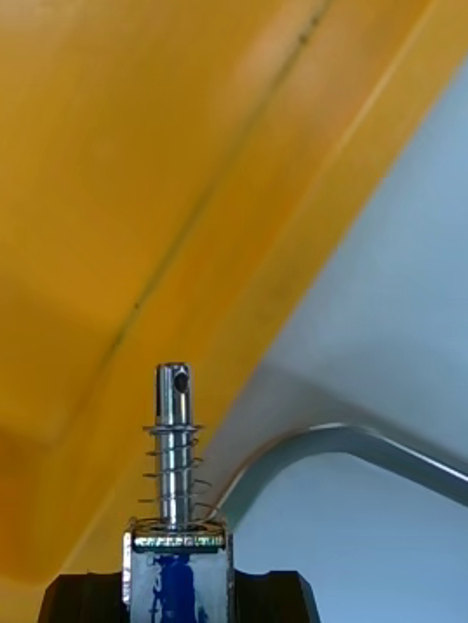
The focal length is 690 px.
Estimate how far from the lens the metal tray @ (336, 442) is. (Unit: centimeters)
Roughly 24.7cm from the viewpoint.
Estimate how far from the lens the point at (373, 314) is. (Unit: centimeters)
Roughly 26.4cm from the viewpoint.
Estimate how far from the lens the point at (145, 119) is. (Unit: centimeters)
Roughly 21.9cm from the viewpoint.
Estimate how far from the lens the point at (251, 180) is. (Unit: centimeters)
Roughly 20.7cm from the viewpoint.
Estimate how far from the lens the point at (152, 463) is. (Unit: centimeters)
Roughly 18.8cm from the viewpoint.
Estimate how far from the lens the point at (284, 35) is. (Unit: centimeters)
Roughly 21.7cm from the viewpoint.
